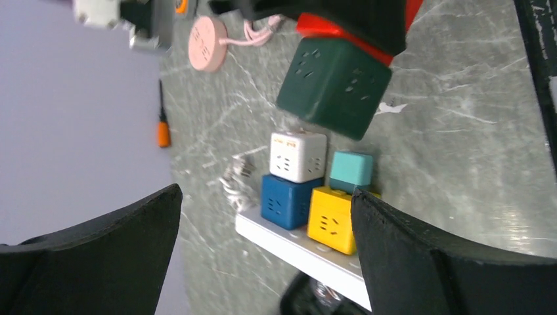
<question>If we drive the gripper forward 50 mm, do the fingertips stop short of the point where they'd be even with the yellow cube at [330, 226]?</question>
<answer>yep</answer>
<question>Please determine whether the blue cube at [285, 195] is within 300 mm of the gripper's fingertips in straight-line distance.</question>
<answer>yep</answer>
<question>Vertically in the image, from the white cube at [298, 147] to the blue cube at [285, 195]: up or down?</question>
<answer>down</answer>
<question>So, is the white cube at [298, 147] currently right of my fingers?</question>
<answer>yep</answer>
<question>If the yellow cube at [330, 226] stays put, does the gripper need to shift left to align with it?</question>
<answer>nope</answer>
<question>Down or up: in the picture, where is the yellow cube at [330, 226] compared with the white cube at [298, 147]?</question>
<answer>down</answer>
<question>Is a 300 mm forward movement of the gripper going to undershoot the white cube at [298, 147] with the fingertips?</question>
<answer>nope</answer>
